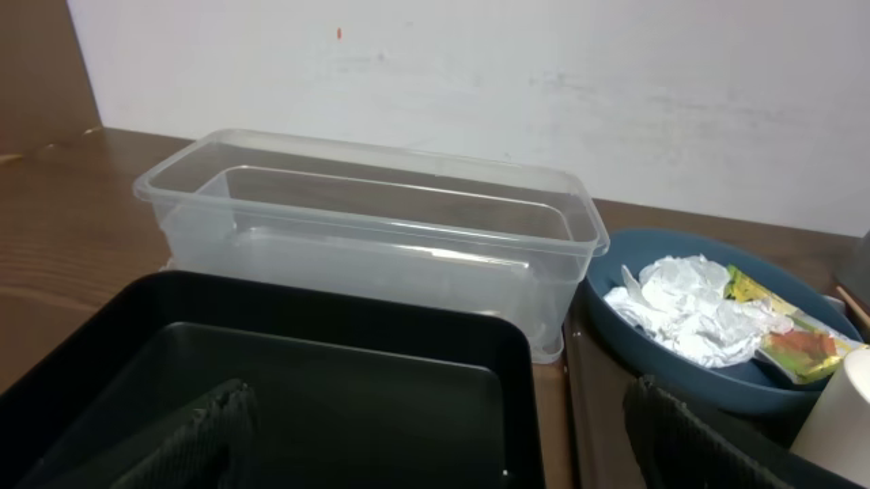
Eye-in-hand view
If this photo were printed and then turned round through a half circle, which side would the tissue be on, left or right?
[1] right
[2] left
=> [2] left
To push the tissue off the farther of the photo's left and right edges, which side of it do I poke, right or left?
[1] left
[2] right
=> [2] right
